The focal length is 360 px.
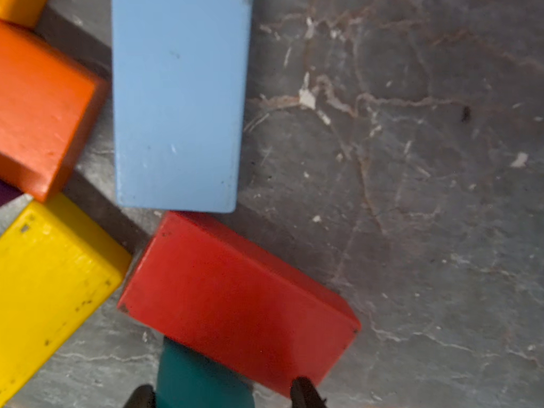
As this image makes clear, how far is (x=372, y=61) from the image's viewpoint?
0.098 m

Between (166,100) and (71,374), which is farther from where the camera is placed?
(71,374)

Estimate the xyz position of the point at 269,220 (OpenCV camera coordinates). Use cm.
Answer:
(-0.1, 0.4, 10.4)

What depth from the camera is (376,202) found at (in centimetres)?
10.9

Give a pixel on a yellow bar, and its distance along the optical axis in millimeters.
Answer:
(17, 305), 82 millimeters

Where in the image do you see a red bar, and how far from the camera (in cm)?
(233, 300), 9.2 cm

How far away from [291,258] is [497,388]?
3.57 inches

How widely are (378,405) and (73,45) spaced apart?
0.463ft

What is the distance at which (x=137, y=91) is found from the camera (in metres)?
0.074

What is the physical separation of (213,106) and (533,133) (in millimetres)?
92

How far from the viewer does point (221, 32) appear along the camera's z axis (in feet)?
0.245

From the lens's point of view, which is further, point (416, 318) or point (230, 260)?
point (416, 318)

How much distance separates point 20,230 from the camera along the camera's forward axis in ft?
0.254

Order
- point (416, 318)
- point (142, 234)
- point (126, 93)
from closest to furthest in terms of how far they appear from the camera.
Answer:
1. point (126, 93)
2. point (142, 234)
3. point (416, 318)

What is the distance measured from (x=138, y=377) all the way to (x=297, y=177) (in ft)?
0.257

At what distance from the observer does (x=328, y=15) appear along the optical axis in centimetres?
9.3

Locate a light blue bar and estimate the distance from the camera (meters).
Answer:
[181,56], 0.074 meters

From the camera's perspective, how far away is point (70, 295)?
8.5 centimetres

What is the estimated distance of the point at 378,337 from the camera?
0.123 metres

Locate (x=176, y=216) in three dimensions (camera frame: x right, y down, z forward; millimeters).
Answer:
(-23, 3, 84)
